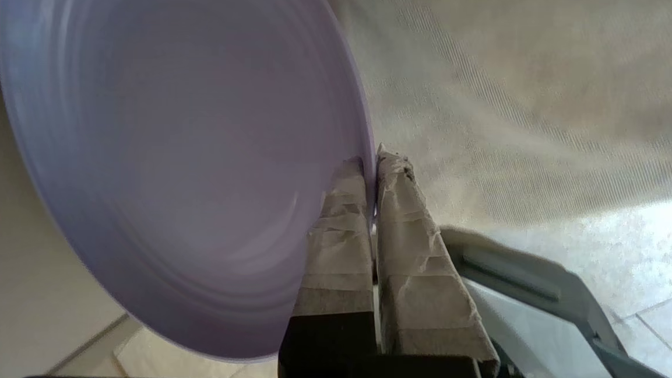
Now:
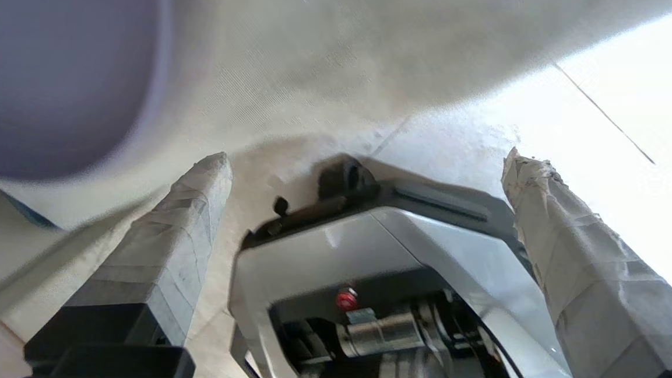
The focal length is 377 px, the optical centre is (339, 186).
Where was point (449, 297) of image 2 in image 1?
[510, 370]
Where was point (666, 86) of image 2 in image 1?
out of view
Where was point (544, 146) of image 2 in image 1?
[628, 224]
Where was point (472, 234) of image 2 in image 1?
[540, 313]
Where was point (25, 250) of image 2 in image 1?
hidden
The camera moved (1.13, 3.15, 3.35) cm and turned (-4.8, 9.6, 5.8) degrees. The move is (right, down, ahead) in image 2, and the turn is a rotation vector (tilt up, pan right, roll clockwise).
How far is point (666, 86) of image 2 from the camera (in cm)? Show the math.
In image 1: out of view, so can't triangulate
Estimated depth: about 52.9 cm
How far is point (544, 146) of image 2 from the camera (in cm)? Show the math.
In image 1: (628, 224)
Lens distortion: small
With the camera's turn undone = (628, 224) rotated by (4.8, -9.6, -5.8) degrees = (539, 167)
Disparity in y = 167 - 146 = 21 px
Pixels from centre = 167 - 186 = -19 px
Depth = (focal length * move down - pixels from centre * move ahead) / disparity = (377 * 3.15 - (-19) * 3.35) / 21 = (1187.55 - (-63.65)) / 21 = 1251.2 / 21 = 59.6 cm
